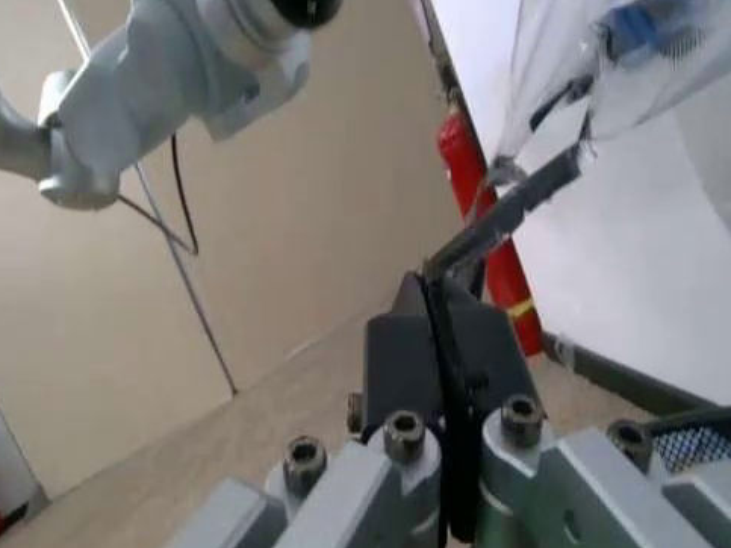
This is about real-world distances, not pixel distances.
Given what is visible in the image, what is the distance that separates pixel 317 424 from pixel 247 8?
1212 mm

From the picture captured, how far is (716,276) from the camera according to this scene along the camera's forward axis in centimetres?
51.4

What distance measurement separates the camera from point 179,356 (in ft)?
7.22

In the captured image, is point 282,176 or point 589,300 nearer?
point 589,300

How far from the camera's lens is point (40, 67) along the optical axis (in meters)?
1.96

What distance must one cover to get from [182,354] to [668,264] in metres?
2.03

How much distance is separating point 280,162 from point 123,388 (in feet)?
3.58

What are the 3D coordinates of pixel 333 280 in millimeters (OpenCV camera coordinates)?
(-136, 23, 2122)

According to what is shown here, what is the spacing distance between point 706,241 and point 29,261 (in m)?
2.46

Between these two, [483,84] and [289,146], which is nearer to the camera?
[483,84]

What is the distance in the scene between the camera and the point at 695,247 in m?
0.53

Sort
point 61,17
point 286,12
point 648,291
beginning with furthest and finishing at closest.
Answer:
1. point 61,17
2. point 648,291
3. point 286,12

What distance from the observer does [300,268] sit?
6.910 feet

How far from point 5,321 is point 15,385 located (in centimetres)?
23.8

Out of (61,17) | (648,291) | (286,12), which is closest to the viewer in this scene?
(286,12)

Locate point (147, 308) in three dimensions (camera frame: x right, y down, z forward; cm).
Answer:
(-96.2, 11.3, 215.8)

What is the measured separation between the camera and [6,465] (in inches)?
101.69

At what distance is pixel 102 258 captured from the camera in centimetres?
211.8

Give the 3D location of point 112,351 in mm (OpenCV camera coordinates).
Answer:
(-1147, 266, 2211)

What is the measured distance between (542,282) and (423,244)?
121.2 centimetres

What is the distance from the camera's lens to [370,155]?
2036mm

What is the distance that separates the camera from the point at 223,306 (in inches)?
83.70
